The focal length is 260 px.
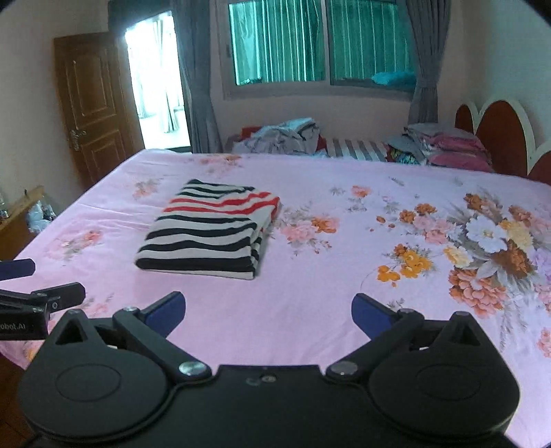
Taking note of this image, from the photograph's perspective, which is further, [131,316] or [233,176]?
[233,176]

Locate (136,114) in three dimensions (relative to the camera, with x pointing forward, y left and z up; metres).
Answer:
(2.314, 1.478, 1.327)

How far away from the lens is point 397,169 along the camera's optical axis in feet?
2.332

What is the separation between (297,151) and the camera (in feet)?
5.207

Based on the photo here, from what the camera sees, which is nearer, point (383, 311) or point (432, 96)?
point (383, 311)

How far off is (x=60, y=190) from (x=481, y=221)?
263.0 centimetres

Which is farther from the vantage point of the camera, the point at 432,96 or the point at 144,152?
the point at 432,96

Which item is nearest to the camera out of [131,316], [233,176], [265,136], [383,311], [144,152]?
[131,316]

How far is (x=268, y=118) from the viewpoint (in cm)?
199.7

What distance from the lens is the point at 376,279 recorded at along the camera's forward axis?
0.375 metres

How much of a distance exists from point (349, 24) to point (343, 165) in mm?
2936

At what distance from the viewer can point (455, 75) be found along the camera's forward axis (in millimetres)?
1416

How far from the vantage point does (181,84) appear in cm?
189.2

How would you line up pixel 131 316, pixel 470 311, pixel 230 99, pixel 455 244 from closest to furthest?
pixel 131 316
pixel 470 311
pixel 455 244
pixel 230 99

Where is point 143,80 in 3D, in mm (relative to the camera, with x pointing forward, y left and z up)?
(3215, 2074, 2500)

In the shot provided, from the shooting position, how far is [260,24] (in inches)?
102.83

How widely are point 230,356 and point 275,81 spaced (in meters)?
2.202

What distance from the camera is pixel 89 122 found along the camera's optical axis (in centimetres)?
173.6

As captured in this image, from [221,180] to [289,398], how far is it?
689mm

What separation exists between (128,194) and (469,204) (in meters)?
0.955

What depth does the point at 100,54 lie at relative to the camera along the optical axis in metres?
1.589

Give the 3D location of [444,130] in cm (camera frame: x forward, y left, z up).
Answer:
(113.4, -99.5, 59.8)

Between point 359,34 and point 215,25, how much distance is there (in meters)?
1.887
